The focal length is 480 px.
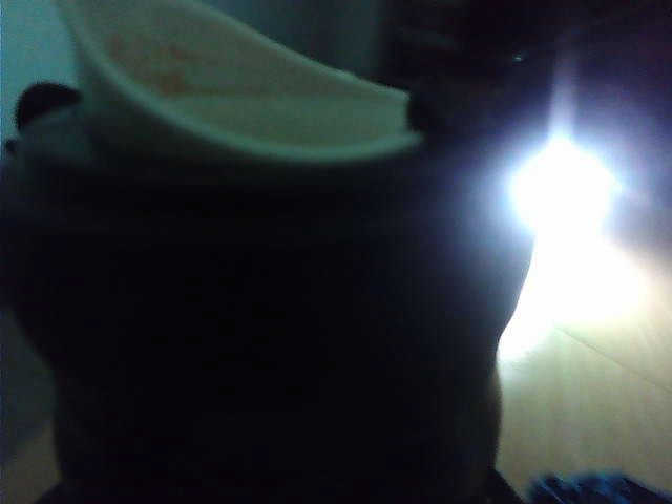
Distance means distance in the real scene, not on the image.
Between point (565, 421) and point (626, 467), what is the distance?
10.1 cm

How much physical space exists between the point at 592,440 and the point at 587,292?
0.496 metres

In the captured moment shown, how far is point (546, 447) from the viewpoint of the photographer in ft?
2.343

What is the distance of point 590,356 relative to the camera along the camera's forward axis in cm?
92.4

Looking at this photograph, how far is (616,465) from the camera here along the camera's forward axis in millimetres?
695

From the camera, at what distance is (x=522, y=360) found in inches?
35.15

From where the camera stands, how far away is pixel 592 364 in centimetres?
90.1

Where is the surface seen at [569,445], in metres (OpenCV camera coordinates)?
(0.343, 0.294, 0.722)

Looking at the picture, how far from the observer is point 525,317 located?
1.023 metres

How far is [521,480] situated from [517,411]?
0.135 m

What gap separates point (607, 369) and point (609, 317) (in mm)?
203

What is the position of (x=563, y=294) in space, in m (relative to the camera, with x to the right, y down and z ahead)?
(0.519, 0.103, 1.126)

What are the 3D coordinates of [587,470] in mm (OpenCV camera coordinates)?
(350, 314, 683)

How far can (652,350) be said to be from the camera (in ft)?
3.147

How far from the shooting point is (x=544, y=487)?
2.086ft

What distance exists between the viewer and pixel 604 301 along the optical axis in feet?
3.646
